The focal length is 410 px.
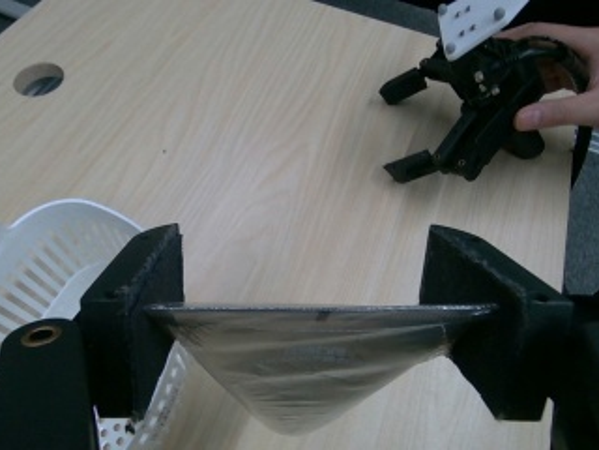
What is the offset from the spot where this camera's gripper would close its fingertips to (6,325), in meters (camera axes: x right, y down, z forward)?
(-0.171, 0.051, 0.108)

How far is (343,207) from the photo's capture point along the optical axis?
35.4cm

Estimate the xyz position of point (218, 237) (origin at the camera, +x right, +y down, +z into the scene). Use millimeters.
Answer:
(-67, 10, 327)

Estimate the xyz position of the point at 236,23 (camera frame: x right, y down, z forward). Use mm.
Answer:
(-73, -231, 461)

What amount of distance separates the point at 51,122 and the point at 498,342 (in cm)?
41.6

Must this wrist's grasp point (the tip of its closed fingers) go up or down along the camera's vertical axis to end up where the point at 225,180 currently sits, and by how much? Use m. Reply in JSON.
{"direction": "up", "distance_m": 0.046}

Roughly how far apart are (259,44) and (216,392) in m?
0.360

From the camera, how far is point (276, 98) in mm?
409

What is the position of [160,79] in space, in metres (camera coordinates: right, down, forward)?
(-0.144, -0.149, 0.407)

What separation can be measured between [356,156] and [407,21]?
1334mm

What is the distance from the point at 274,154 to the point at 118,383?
0.319 metres

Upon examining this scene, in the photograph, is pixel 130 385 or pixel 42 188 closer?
pixel 130 385

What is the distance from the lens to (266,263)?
32.0cm

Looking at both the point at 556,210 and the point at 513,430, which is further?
the point at 556,210

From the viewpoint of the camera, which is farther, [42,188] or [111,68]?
[111,68]

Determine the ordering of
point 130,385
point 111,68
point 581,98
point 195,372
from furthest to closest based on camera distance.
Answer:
point 111,68
point 581,98
point 195,372
point 130,385

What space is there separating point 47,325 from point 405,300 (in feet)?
0.926

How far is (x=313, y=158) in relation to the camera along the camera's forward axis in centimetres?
37.6

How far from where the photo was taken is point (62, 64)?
40.5cm

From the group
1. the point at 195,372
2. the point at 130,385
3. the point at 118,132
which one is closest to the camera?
the point at 130,385

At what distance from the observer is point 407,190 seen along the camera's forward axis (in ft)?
1.211

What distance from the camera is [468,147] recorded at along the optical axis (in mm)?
316

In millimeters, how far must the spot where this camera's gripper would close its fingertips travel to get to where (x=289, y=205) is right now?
236

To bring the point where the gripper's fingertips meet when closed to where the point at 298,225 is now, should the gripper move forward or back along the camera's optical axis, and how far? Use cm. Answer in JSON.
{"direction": "forward", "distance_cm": 22.6}

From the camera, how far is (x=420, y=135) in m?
0.403

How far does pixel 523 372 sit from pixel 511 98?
0.286 meters

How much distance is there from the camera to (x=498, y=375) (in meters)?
0.076
